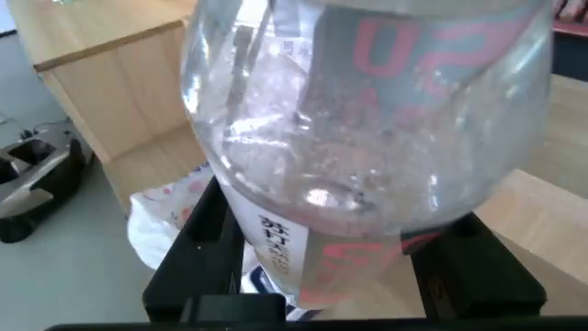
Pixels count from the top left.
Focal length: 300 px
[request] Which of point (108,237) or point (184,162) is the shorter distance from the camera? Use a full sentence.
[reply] Comparing point (108,237) with point (184,162), the nearer to the camera is point (184,162).
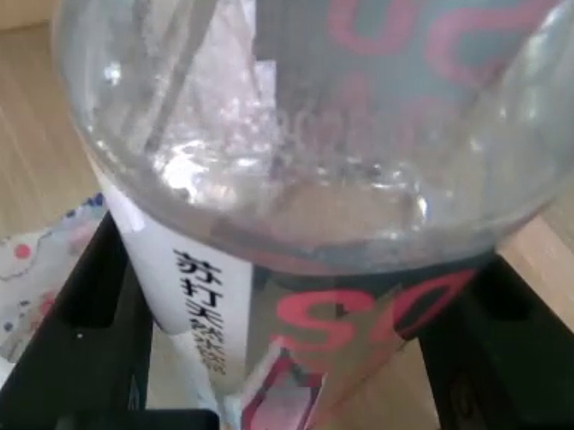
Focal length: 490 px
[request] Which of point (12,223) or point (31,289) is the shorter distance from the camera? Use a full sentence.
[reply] Comparing point (12,223) with point (31,289), the nearer to the camera is point (31,289).
